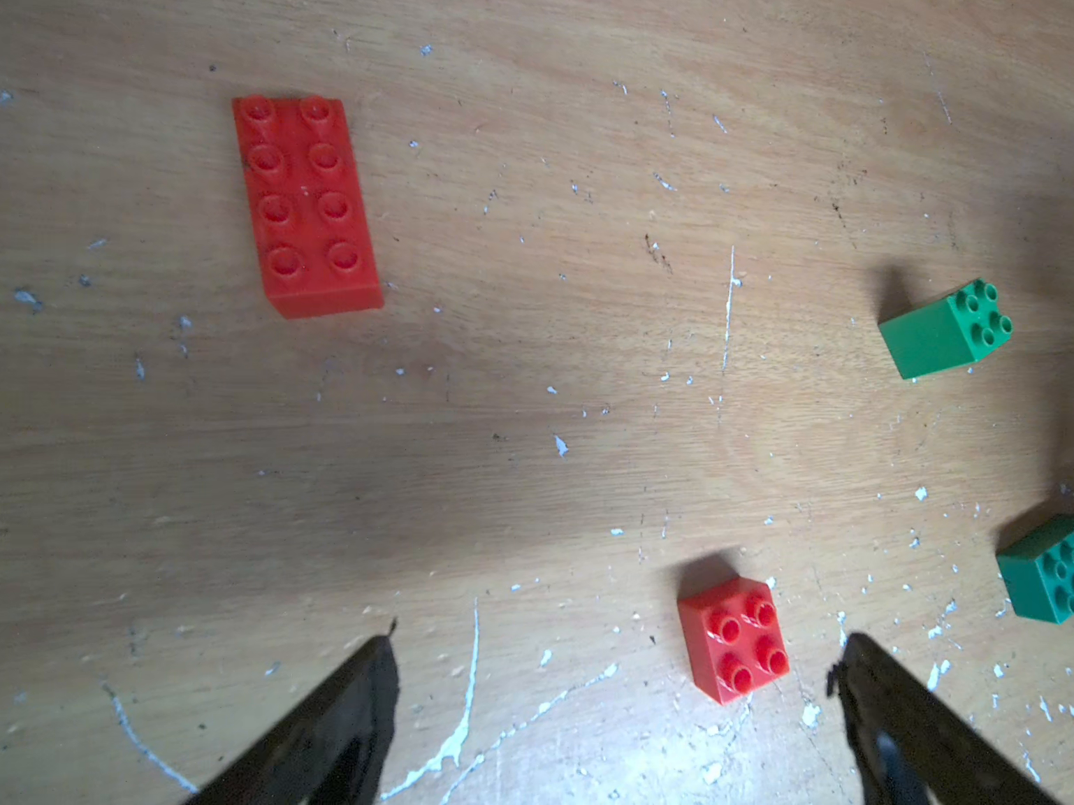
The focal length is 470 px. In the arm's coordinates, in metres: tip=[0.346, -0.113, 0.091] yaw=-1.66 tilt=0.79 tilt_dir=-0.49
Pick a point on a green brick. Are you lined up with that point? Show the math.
Green brick: pixel (957, 328)
Spot straight below the gripper: (524, 594)
Gap right in the image ≈ 0.193 m
Gap up in the image ≈ 0.107 m
Image right, in the arm's axes = (cos(yaw), sin(yaw)) = (cos(-1.66), sin(-1.66)) = (-0.089, -0.996)
Image up, in the arm's axes = (-sin(yaw), cos(yaw)) = (0.996, -0.089)
Move = gap right × image right + gap up × image up = 0.193 × (-0.089, -0.996) + 0.107 × (0.996, -0.089) = (0.089, -0.202) m
New position = tip + move = (0.346, -0.113) + (0.089, -0.202) = (0.435, -0.315) m
Distance to move = √(0.089² + (-0.202)²) = 0.221 m
Lined up (within 0.02 m)? 0.221 ≥ 0.02, so no
